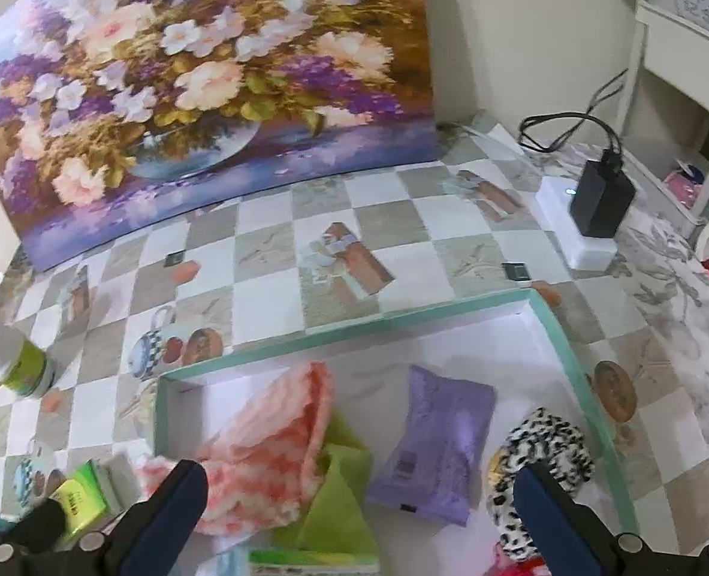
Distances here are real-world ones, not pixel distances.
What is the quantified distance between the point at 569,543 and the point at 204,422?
250mm

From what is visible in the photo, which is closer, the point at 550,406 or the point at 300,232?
the point at 550,406

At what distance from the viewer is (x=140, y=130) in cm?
35.2

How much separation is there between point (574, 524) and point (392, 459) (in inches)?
5.71

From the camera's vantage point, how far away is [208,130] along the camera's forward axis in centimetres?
37.3

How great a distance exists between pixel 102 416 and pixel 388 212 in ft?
1.11

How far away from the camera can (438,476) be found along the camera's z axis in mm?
190

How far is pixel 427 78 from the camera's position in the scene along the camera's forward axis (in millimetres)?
372

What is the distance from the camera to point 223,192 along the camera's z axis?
42.0 cm

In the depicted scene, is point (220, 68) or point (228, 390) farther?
point (220, 68)

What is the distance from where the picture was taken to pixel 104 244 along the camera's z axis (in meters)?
0.42

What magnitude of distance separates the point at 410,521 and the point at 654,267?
1.207 ft

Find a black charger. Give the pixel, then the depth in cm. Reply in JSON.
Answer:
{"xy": [600, 197], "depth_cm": 26.1}

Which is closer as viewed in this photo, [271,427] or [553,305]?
[271,427]

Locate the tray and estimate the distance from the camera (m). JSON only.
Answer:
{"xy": [573, 368], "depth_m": 0.221}

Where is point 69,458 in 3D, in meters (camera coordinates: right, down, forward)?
(-0.265, 0.140, 0.235)

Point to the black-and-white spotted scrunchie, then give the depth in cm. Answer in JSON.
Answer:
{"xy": [561, 449], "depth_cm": 16.3}

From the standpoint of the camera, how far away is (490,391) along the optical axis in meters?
0.24

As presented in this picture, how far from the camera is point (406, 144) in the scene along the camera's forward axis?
1.374 feet

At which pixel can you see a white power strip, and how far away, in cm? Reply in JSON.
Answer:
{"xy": [585, 245], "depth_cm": 29.7}

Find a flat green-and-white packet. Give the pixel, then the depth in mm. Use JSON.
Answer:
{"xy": [315, 575], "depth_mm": 127}

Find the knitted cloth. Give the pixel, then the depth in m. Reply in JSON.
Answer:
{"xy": [267, 449], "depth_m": 0.187}

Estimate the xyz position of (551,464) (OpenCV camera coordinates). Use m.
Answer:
(0.106, 0.089, 0.160)
